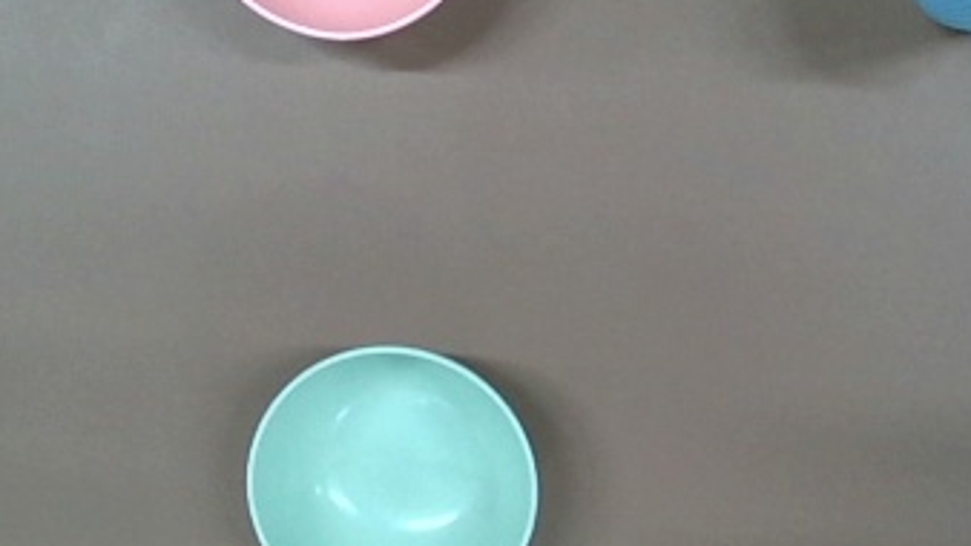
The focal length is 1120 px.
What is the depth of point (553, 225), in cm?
54.0
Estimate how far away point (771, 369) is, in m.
0.54
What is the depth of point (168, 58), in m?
0.54
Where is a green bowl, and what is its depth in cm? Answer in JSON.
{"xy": [389, 478], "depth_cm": 56.3}
